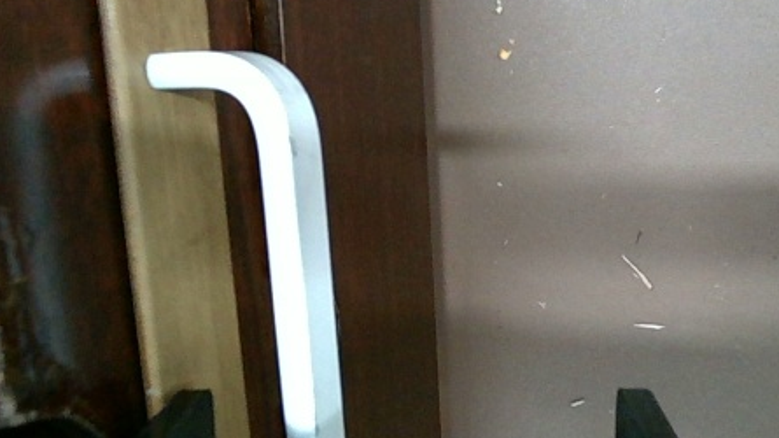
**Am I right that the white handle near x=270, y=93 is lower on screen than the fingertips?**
No.

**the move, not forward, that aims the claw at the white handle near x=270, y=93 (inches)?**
The offset is 1.0 in left and 3.0 in up.

